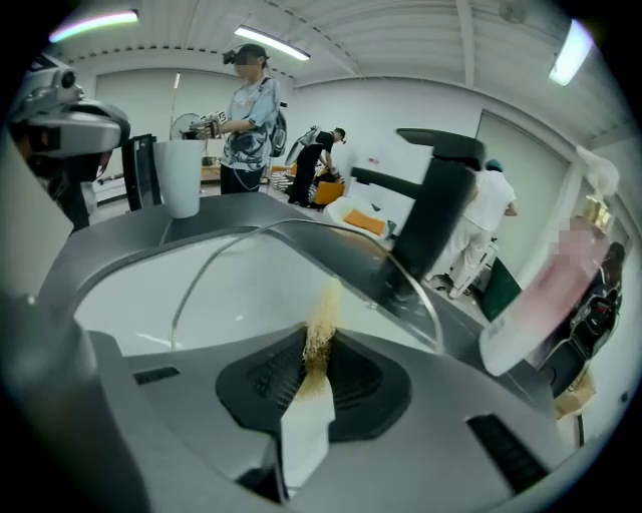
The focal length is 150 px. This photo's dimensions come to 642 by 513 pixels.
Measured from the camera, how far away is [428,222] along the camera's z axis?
0.414 feet

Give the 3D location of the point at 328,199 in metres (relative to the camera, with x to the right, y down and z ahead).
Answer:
(0.163, -1.061, 2.903)

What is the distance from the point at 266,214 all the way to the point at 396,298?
25.7cm

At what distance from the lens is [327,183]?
2662 mm

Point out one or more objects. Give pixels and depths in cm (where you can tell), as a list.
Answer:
- pink soap bottle [557,292]
- black faucet [431,215]: 12.3 cm
- white cup [182,179]

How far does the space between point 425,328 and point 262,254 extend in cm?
22.3

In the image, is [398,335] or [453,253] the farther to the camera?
[453,253]

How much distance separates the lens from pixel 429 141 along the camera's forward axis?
0.119 meters

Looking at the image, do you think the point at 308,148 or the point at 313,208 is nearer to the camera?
the point at 308,148

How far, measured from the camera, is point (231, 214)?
24.5 cm

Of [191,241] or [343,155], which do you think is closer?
[191,241]

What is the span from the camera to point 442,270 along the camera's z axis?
1.633m

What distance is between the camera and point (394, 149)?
210.1 centimetres

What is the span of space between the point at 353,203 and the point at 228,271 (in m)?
2.466

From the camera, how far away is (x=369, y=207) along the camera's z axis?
7.637ft

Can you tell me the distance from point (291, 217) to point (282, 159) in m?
4.155

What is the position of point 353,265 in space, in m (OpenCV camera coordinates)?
(0.045, 0.016, 0.202)

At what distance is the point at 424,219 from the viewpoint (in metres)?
0.129
